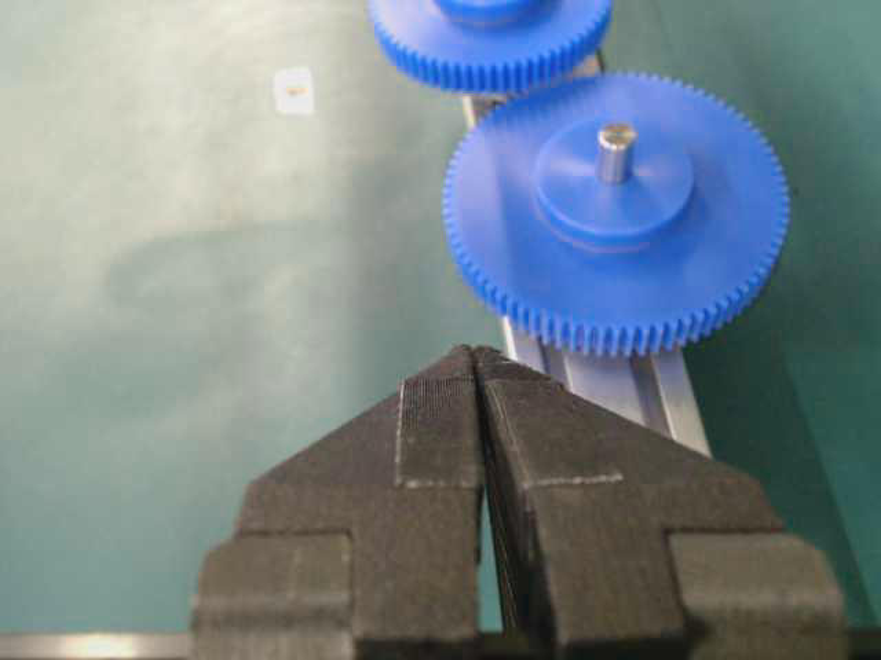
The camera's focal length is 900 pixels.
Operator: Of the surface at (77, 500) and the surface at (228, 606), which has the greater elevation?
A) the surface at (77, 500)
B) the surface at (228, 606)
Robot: B
